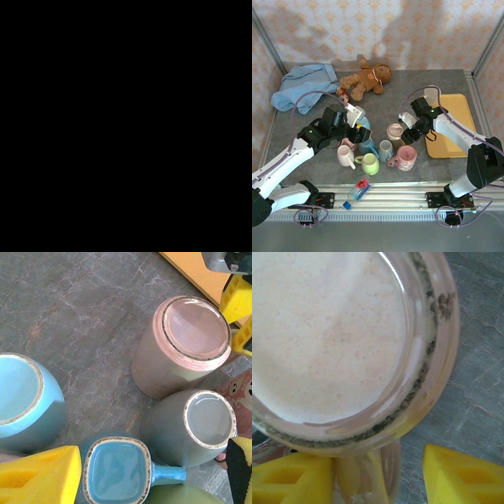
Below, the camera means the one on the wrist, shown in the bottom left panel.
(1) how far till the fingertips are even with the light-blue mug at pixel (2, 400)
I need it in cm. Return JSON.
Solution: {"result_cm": 7.4}
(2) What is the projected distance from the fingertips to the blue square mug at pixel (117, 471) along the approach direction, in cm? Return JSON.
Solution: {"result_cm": 5.3}
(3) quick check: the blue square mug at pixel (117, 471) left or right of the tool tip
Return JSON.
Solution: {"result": "left"}
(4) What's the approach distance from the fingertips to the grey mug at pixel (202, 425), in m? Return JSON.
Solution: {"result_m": 0.097}
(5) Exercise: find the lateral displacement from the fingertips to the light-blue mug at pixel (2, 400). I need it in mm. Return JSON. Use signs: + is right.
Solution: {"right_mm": -110}
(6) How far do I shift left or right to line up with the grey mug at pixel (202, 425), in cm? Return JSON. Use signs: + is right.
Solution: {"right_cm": 4.3}
